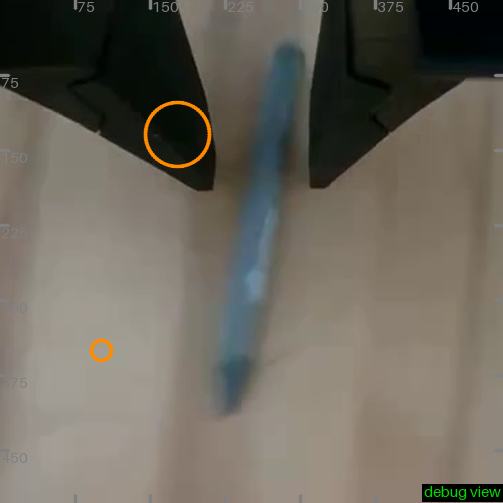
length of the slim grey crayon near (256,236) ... 9.1 cm.
